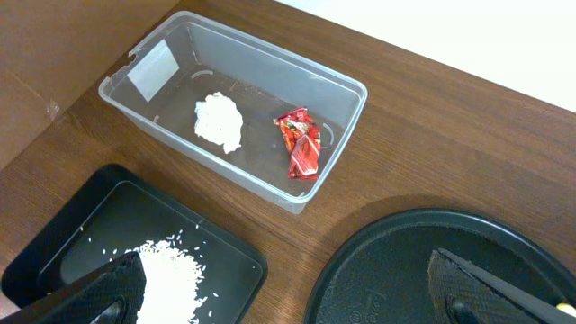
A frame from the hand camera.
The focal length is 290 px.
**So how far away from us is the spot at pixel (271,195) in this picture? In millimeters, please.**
Roughly 359 mm.

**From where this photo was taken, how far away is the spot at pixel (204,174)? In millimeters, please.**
Roughly 433 mm.

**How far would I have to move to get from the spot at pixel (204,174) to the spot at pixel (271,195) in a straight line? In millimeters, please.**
Roughly 130 mm.

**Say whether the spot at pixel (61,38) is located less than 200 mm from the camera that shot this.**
No.

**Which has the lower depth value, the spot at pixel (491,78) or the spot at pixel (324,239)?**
The spot at pixel (324,239).

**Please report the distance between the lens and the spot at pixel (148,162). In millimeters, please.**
Roughly 441 mm.

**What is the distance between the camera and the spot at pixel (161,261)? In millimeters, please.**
Roughly 374 mm.

